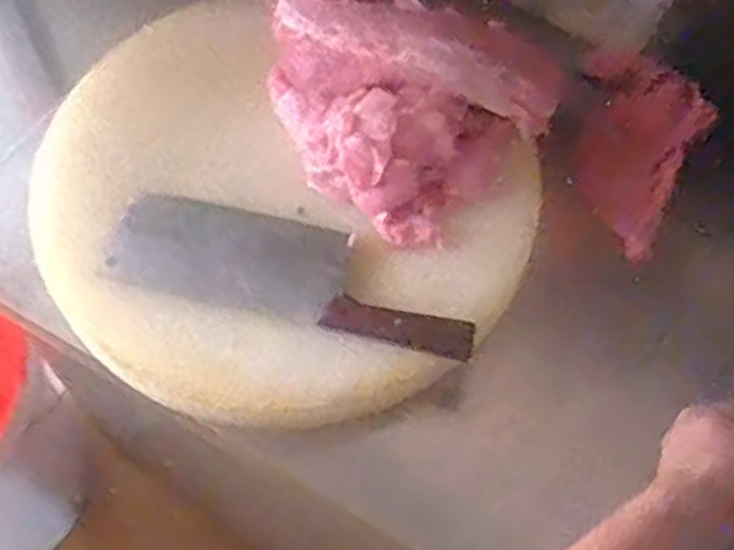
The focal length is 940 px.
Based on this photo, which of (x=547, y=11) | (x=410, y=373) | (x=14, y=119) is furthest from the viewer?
(x=14, y=119)

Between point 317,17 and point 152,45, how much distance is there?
0.622 feet

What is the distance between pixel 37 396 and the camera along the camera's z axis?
1248 mm

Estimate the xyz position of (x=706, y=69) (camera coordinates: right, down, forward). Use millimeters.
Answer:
(325, -196, 866)

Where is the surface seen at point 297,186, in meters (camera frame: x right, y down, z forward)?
(-0.057, -0.074, 0.781)

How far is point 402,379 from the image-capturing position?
707 millimetres

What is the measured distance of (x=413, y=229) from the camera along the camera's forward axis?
761 mm

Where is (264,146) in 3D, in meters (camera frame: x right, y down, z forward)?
(-0.087, -0.111, 0.806)

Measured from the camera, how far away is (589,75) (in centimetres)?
85.0

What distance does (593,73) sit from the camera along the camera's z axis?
851 millimetres

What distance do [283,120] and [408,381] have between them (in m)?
0.254

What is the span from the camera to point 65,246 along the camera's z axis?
76.0 centimetres

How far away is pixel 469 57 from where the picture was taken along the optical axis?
0.770m

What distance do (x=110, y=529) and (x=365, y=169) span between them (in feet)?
2.973

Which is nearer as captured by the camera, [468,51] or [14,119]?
[468,51]

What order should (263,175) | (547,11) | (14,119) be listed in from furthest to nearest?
(14,119) → (547,11) → (263,175)

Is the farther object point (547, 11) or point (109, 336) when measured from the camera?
point (547, 11)

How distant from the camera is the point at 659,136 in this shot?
2.791ft

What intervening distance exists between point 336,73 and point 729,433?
1.385 ft

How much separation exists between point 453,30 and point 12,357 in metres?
0.704

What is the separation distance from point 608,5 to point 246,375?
0.489 m

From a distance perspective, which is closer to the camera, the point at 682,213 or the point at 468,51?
the point at 468,51

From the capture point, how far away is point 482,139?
31.02 inches
